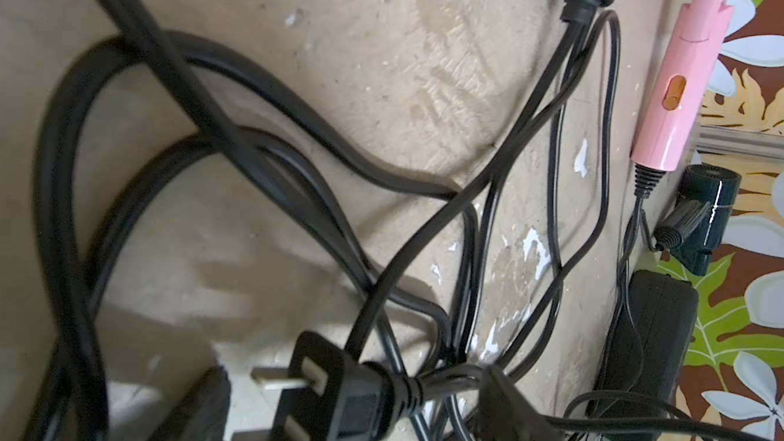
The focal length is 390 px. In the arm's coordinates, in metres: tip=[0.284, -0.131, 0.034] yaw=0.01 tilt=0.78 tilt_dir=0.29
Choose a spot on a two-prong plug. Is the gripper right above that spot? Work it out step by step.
Two-prong plug: at (328, 410)
Going straight down, the gripper lands at: (358, 391)
Offset right in the image: about -0.011 m
Offset up in the image: about 0.004 m
Image right, in the arm's axes = (cos(yaw), sin(yaw)) = (cos(0.01), sin(0.01)) = (1.000, 0.010)
Image up, in the arm's axes = (-sin(yaw), cos(yaw)) = (-0.010, 1.000)
Move = offset right * image right + offset up * image up = -0.011 * (1.000, 0.010) + 0.004 * (-0.010, 1.000) = (-0.011, 0.004) m
Goal = tip + move = (0.284, -0.131) + (-0.011, 0.004) = (0.273, -0.127) m
Distance to move = sqrt((-0.011)^2 + 0.004^2) = 0.012 m
Lined up (within 0.02 m)? 0.012 < 0.02, so yes
